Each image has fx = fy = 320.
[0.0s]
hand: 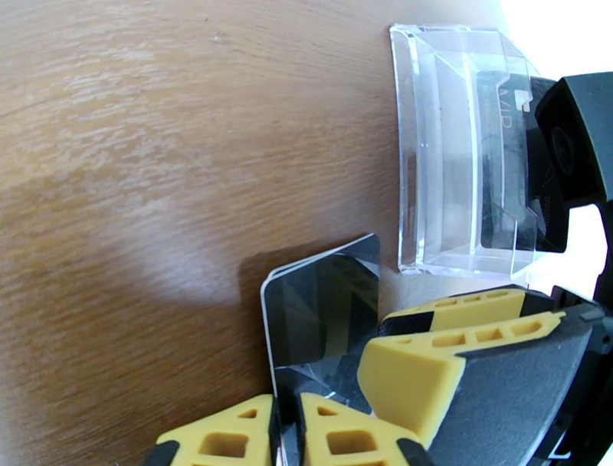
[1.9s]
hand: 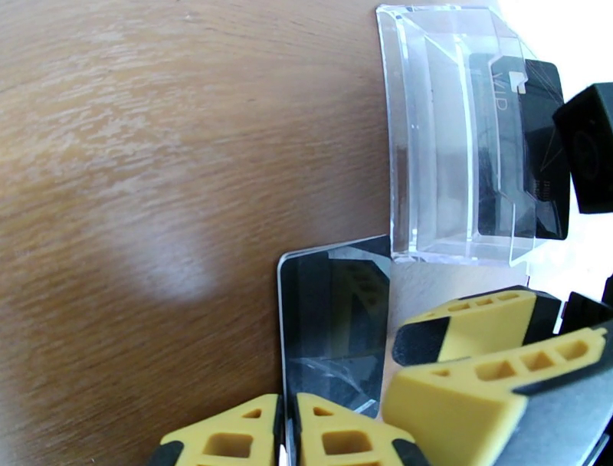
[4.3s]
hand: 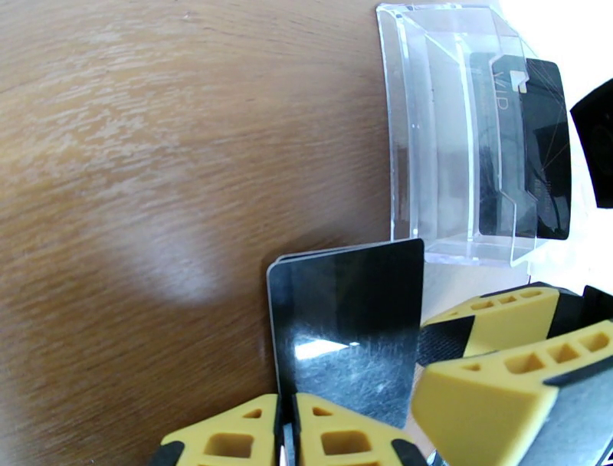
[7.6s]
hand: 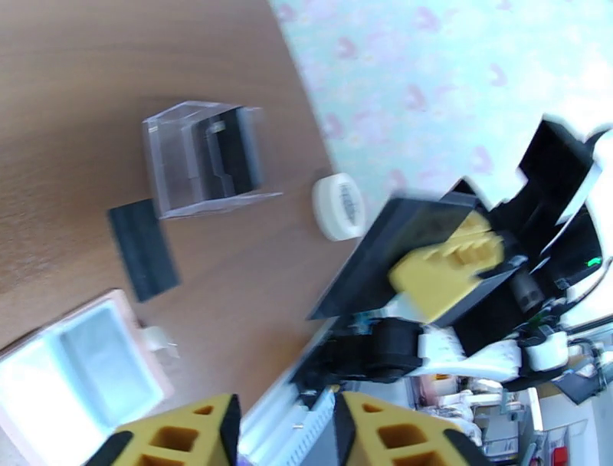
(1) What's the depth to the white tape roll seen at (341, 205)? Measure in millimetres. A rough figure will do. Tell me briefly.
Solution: Close to 537 millimetres.
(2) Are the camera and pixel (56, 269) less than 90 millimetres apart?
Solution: No.
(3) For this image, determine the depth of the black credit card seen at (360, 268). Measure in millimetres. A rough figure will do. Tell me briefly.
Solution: Maybe 122 millimetres.
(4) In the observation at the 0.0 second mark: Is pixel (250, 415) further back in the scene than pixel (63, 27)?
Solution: Yes.
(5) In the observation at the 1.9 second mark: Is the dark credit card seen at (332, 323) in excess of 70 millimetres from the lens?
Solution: Yes.
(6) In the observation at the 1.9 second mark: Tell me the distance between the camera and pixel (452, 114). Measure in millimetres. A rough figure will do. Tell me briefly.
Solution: About 119 millimetres from the camera.
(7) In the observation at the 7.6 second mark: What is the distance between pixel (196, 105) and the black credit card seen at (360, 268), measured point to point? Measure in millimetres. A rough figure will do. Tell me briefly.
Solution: Straight line: 286 millimetres.
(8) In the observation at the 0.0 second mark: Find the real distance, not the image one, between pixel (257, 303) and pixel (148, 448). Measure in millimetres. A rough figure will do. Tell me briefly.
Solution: Approximately 50 millimetres.
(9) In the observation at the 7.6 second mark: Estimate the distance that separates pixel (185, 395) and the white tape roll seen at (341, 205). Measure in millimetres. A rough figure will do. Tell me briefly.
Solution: Around 387 millimetres.
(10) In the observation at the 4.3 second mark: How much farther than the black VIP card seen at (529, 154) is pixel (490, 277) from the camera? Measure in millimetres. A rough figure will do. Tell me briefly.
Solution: 118 millimetres, approximately.
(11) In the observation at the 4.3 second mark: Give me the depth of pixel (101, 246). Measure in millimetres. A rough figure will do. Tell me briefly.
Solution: 54 millimetres from the camera.
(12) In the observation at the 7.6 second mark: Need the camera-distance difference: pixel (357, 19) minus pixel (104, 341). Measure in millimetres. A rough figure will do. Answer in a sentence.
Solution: Pixel (357, 19) sits 367 millimetres further back.
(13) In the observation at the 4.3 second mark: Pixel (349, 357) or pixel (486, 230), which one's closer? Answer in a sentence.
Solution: Pixel (349, 357) is nearer.
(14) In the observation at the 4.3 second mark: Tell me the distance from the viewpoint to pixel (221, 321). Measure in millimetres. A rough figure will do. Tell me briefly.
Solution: Depth: 73 millimetres.
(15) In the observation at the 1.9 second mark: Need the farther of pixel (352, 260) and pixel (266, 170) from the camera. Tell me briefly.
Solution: pixel (352, 260)
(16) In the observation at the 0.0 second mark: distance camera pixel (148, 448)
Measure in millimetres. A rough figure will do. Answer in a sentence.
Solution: That's 63 millimetres.
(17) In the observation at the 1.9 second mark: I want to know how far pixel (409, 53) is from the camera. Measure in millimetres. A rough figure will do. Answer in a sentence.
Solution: I'd estimate 108 millimetres.
